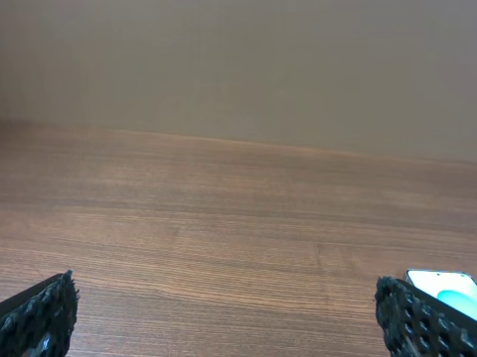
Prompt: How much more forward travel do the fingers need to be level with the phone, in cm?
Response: 17.4 centimetres

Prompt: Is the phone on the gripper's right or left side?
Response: right

